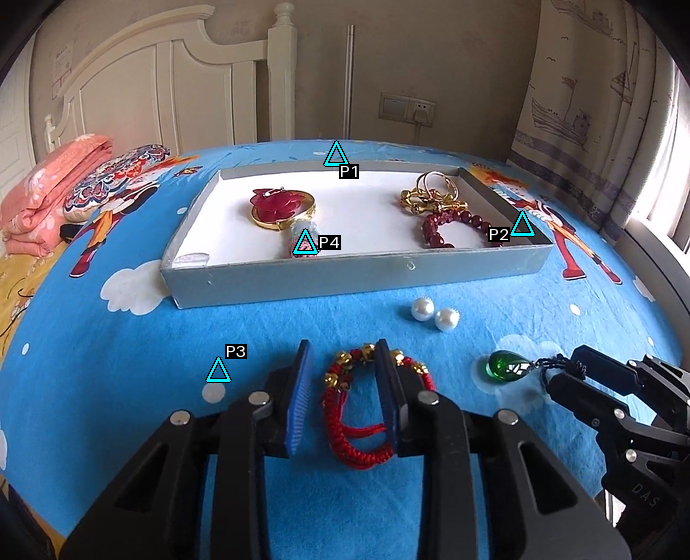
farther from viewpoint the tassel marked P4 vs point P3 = tassel marked P4
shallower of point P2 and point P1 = point P2
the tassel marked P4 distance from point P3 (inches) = 4.0
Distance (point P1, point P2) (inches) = 12.0
